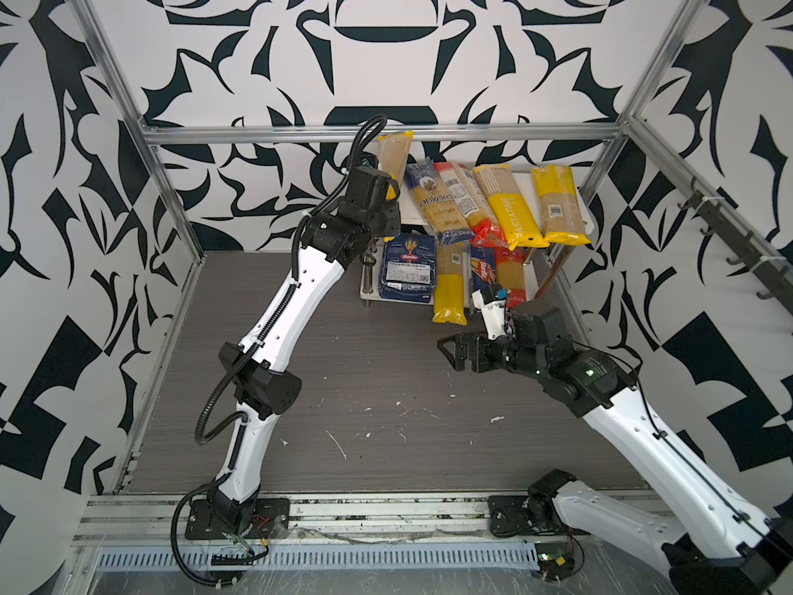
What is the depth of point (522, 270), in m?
1.076
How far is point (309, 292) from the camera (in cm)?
53.0
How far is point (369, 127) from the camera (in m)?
0.535
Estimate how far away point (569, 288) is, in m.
1.202
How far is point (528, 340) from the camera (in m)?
0.549
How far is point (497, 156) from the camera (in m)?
1.024
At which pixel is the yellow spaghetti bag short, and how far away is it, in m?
(561, 220), 0.771 m
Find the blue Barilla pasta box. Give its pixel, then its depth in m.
(408, 271), 1.017 m
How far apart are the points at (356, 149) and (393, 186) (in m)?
0.079
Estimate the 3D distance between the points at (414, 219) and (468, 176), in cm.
18.1
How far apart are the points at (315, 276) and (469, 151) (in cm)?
69.3
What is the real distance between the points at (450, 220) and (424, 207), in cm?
6.8
